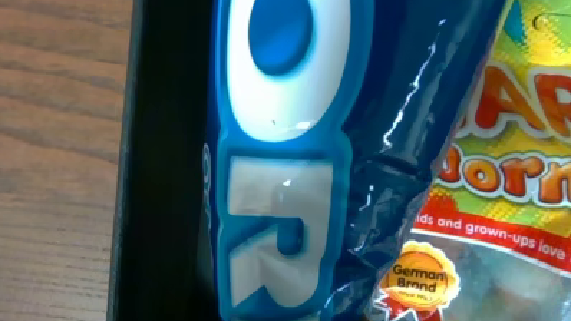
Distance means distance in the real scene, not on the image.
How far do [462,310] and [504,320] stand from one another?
0.035ft

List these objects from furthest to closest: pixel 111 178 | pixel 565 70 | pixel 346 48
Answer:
pixel 111 178 > pixel 565 70 > pixel 346 48

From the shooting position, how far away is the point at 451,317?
0.12 metres

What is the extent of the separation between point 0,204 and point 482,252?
16.8 centimetres

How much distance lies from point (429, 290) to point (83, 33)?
0.14m

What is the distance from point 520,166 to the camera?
0.382ft

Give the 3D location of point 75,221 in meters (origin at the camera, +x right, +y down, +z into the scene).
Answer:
(-0.079, 0.023, 0.174)

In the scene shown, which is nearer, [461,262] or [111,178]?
[461,262]

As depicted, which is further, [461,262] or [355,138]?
[461,262]

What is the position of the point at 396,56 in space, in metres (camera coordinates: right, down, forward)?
(0.013, -0.012, 0.055)

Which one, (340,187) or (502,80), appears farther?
(502,80)

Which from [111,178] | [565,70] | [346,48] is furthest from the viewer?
[111,178]

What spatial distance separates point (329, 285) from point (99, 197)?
134mm

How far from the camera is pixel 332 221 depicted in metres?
0.06

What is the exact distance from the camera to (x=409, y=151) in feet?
0.19

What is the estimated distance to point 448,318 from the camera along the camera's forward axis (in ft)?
0.41

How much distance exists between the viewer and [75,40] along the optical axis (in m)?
0.17

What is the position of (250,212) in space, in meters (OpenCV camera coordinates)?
(-0.005, 0.007, 0.061)

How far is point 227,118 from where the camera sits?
0.06 m

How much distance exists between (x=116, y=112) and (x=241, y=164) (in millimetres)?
124

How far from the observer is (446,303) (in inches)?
4.90

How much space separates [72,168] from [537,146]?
6.01 inches

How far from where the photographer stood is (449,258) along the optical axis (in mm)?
123
